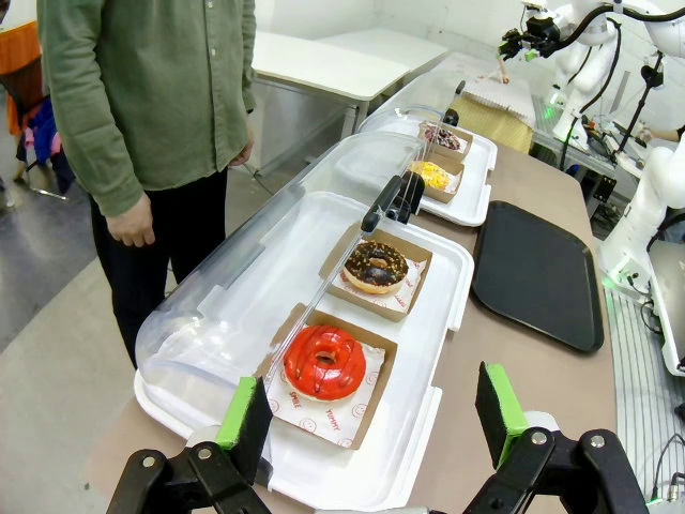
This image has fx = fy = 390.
(1) From this vantage point, how far off is the spot at pixel (346, 342)? Measure in centimeters.
Solution: Approx. 43.5 cm
(2) Between the spot at pixel (285, 119) and the spot at pixel (99, 427), which is nearer the lens?
Solution: The spot at pixel (99, 427)
(3) Distance from the spot at pixel (346, 342) to the spot at pixel (285, 119)? Measure in centimeters.
Solution: Approx. 207.5 cm
(4) Camera-to-spot at pixel (119, 332) range? Measure in centimeters.
Solution: Approx. 128.4 cm
